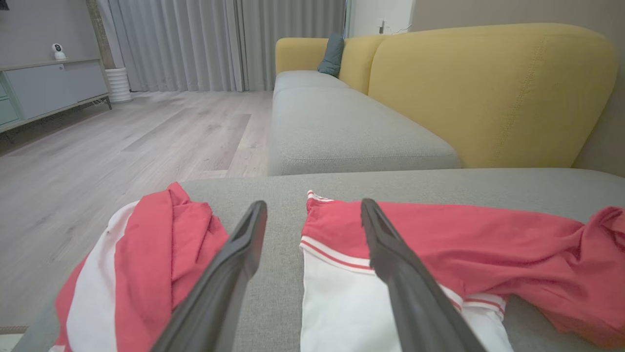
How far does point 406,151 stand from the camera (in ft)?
2.203

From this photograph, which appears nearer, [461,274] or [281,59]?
[461,274]

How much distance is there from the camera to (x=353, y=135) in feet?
2.344

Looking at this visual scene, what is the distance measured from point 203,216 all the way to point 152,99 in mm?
3335

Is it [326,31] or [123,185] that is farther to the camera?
[326,31]

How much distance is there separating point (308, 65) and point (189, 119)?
1.372m

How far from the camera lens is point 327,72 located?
2.310 meters

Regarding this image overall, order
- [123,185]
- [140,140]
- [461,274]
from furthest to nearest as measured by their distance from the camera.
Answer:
1. [140,140]
2. [123,185]
3. [461,274]

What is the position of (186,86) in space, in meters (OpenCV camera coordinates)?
(-1.825, -1.453, 3.410)

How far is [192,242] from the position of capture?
0.257m

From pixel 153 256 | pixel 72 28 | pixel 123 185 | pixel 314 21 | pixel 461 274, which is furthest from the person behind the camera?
pixel 314 21

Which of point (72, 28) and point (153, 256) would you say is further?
point (72, 28)

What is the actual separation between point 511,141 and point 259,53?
11.436ft

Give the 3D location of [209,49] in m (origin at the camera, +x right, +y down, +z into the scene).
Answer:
(-1.412, -1.883, 3.203)

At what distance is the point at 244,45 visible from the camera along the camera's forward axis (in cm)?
326.3

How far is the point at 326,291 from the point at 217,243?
13.4 centimetres

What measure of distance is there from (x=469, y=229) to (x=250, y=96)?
3281 mm

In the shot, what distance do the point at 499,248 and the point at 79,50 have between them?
372.2cm

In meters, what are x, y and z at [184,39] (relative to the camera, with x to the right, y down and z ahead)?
(-1.722, -1.976, 3.125)

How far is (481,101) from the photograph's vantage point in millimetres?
668

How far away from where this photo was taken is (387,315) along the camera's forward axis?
0.623ft

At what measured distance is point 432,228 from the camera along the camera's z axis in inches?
10.32

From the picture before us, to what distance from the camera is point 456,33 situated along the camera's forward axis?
2.720 feet
